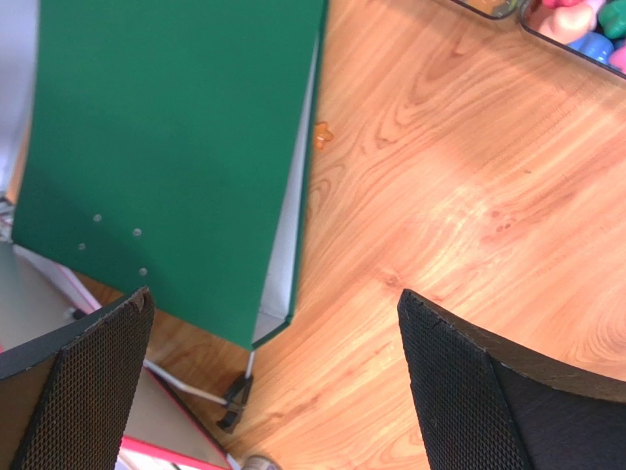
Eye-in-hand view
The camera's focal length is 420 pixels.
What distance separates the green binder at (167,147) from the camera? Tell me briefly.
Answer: Roughly 34.2 centimeters.
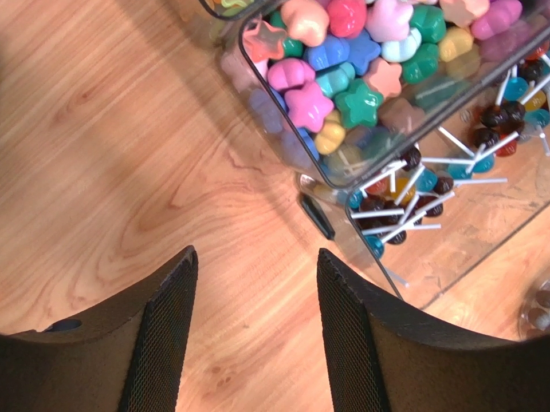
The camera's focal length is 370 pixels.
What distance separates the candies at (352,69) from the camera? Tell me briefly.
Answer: Roughly 19.1 centimeters.
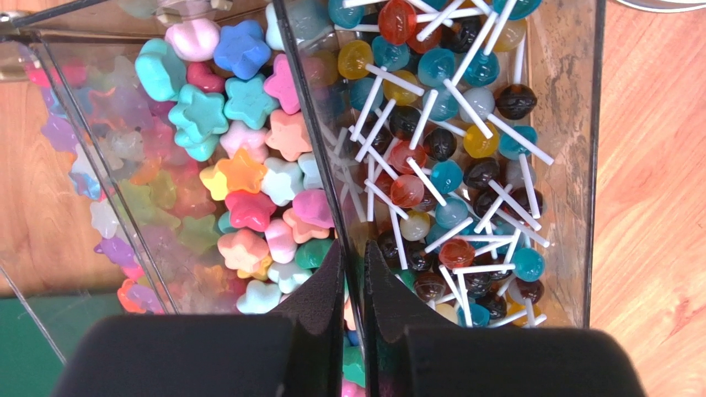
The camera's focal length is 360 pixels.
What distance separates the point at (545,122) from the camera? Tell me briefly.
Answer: Roughly 14.6 centimeters.
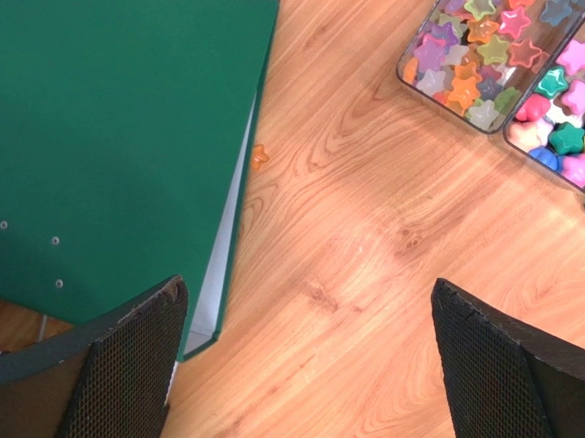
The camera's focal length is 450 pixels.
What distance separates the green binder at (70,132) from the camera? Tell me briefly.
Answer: Roughly 37.5 centimeters.
